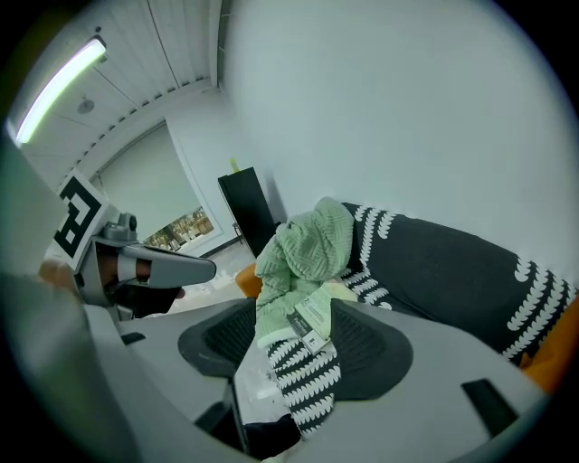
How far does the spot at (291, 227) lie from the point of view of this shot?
0.61 meters
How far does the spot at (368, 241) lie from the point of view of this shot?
0.53 meters
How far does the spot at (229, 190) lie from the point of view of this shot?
1.32 meters
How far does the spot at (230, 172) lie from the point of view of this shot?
2.06 meters
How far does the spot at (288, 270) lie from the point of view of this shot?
0.61 meters
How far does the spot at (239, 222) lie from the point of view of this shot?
1.46 meters
